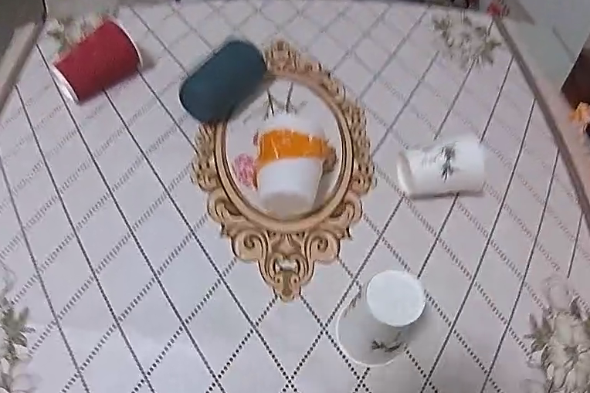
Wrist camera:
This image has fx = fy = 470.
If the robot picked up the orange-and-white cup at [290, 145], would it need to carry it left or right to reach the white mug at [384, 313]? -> right
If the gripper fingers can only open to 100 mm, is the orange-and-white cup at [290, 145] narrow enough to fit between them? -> Yes
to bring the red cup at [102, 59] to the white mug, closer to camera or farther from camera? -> closer
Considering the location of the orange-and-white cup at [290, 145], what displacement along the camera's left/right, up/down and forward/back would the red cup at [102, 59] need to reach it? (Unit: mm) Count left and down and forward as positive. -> (-242, +157, -105)
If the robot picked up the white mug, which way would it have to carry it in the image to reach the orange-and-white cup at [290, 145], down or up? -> up
